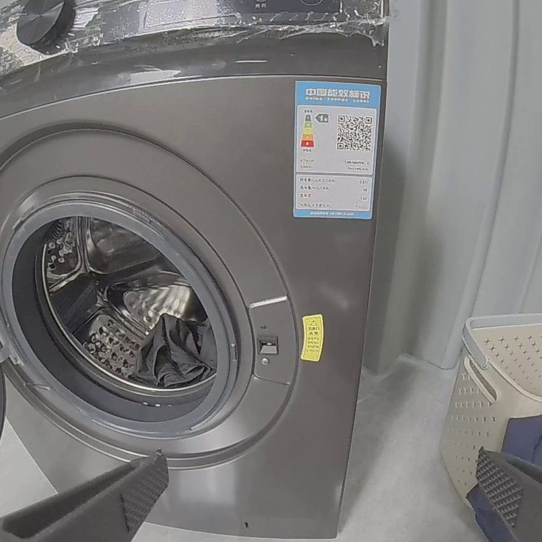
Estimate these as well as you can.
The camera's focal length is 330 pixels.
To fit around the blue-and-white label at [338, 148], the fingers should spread 6.6 centimetres.
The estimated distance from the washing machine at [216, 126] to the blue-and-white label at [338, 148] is 9.8 centimetres.
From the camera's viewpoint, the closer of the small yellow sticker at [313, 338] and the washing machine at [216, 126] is the washing machine.
